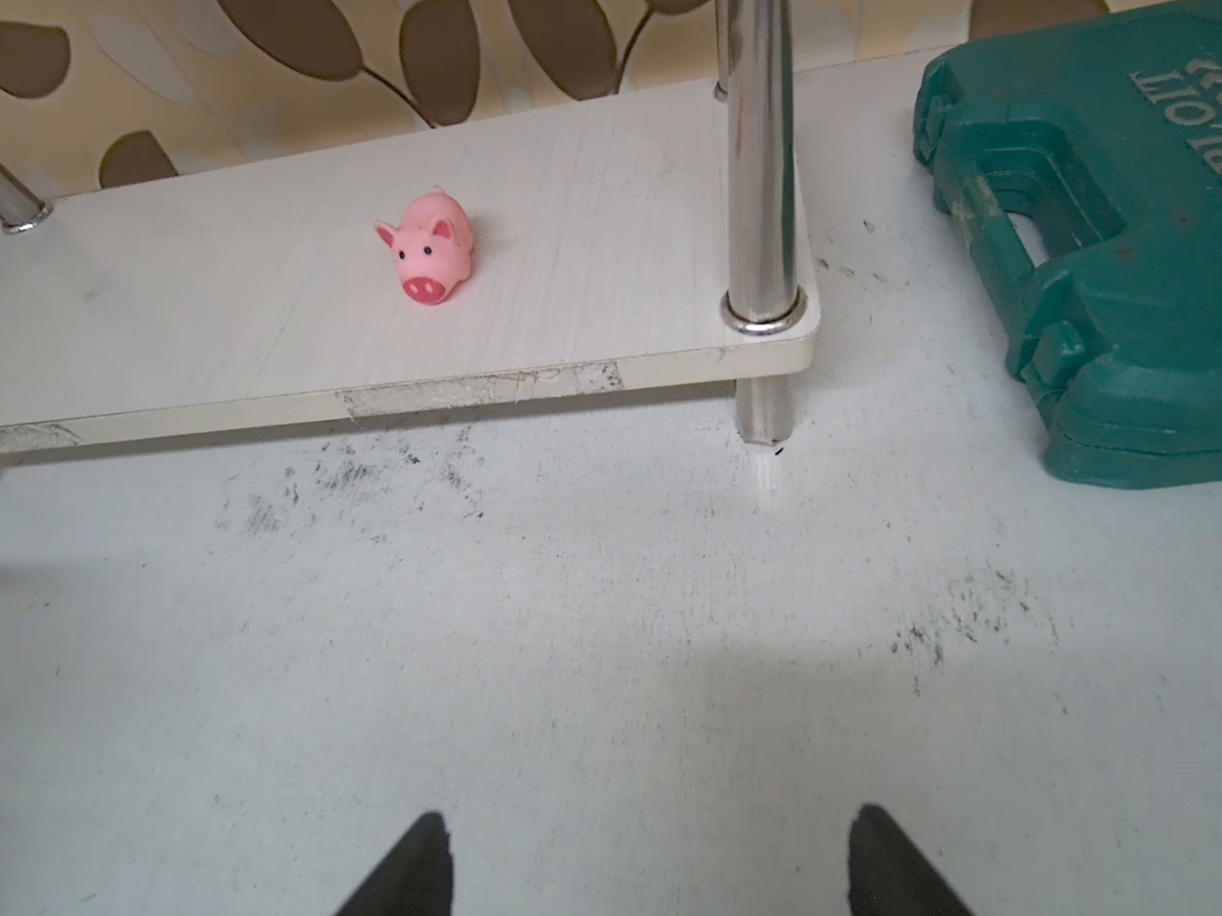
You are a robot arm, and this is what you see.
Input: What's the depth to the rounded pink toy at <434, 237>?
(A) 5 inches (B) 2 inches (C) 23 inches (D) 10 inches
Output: D
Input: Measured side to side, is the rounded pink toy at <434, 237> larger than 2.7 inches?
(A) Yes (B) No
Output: B
